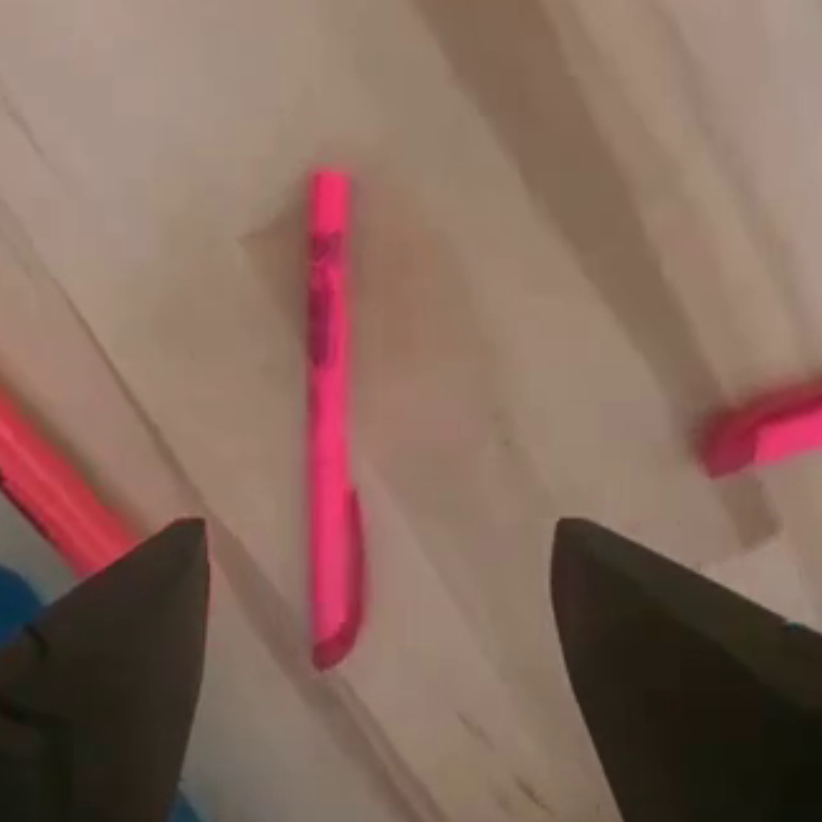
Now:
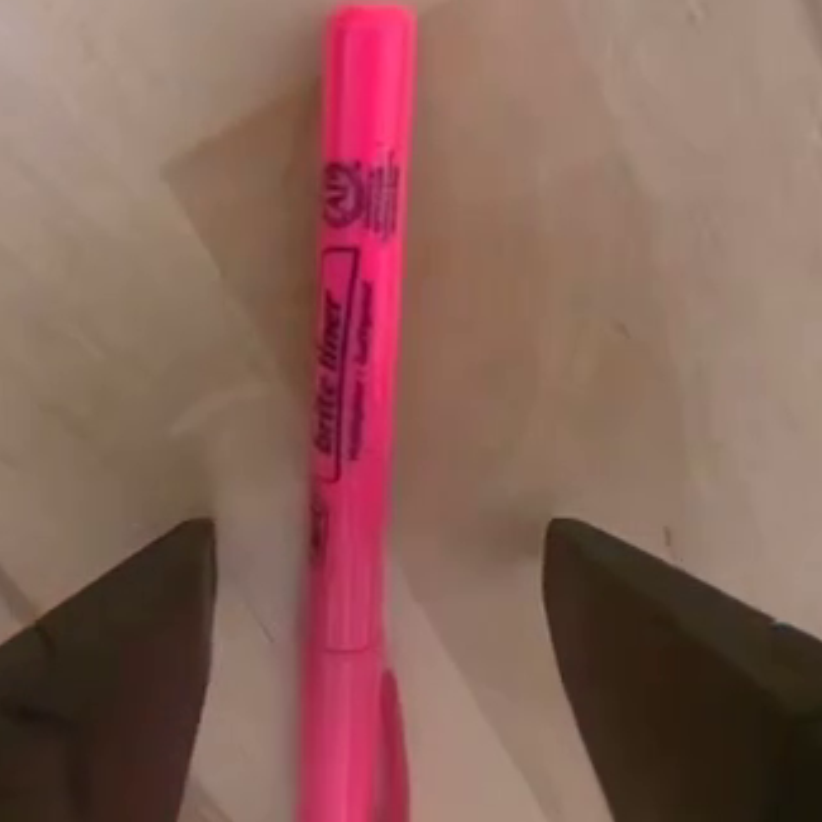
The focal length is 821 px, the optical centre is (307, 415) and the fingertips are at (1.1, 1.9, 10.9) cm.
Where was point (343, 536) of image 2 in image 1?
[326, 403]
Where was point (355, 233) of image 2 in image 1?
[323, 264]
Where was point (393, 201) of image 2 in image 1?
[339, 248]
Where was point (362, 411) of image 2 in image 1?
[331, 345]
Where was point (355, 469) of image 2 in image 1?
[330, 373]
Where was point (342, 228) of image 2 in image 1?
[318, 261]
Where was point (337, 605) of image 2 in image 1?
[324, 438]
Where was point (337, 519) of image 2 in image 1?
[323, 396]
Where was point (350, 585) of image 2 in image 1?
[331, 427]
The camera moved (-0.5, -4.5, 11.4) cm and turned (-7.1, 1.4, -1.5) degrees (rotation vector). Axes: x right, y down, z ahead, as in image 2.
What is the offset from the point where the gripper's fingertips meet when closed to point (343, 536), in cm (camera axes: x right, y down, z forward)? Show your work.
In image 1: (326, 403)
Lens distortion: small
Corrected for the turn = (326, 403) rotated by (7.1, -1.4, 1.5) degrees = (308, 301)
Shift in y = 301 - 536 = -235 px
Pixels from centre = 301 - 415 = -114 px
Depth = (focal length * move down - pixels from centre * move ahead) / shift = (821 * (-4.5) - (-114) * 11.4) / (-235) = (-3694.5 - (-1299.6)) / (-235) = -2394.9 / (-235) = 10.2 cm
Right of the camera = (x - centre x) * depth / focal length = (343 - 307) * 10.2 / 821 = 0.4 cm
Down from the camera = (y - centre y) * depth / focal length = (536 - 415) * 10.2 / 821 = 1.5 cm
Offset = (right, down, depth) - fingertips = (0.4, 1.5, 10.2) - (1.1, 1.9, 10.9) = (-0.7, -0.4, -0.7) cm
Between the fingers? yes
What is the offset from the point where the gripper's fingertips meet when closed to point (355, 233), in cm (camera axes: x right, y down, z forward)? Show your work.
In image 1: (323, 264)
Lens distortion: small
Corrected for the turn = (323, 264) rotated by (7.1, -1.4, 1.5) degrees = (309, 156)
Shift in y = 156 - 233 = -77 px
Pixels from centre = 156 - 415 = -259 px
Depth = (focal length * move down - pixels from centre * move ahead) / shift = (821 * (-4.5) - (-259) * 11.4) / (-77) = (-3694.5 - (-2952.6)) / (-77) = -741.9 / (-77) = 9.6 cm
Right of the camera = (x - centre x) * depth / focal length = (355 - 307) * 9.6 / 821 = 0.6 cm
Down from the camera = (y - centre y) * depth / focal length = (233 - 415) * 9.6 / 821 = -2.1 cm
Offset = (right, down, depth) - fingertips = (0.6, -2.1, 9.6) - (1.1, 1.9, 10.9) = (-0.5, -4.0, -1.3) cm
Between the fingers? no
